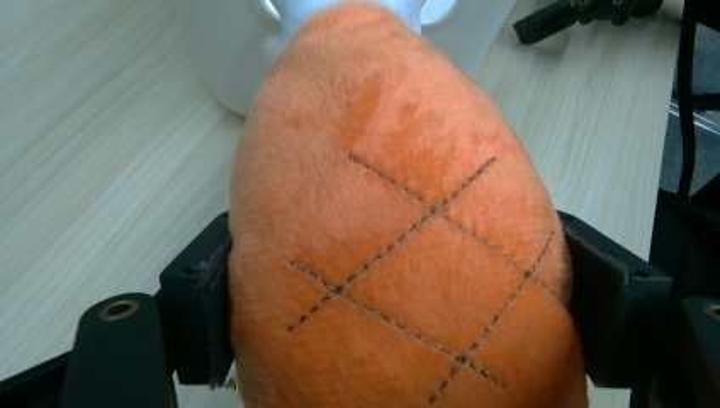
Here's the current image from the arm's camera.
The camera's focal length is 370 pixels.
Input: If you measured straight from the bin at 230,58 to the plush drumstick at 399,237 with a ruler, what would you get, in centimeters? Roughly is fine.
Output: 17 cm
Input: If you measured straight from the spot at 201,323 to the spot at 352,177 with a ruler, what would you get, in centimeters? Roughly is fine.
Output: 4 cm
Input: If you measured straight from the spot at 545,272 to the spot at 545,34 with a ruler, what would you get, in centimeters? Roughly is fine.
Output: 28 cm
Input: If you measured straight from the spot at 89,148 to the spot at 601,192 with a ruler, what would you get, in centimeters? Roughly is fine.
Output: 34 cm
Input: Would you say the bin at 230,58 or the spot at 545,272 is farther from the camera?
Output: the bin at 230,58
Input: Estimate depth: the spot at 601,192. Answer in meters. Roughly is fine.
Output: 0.25 m
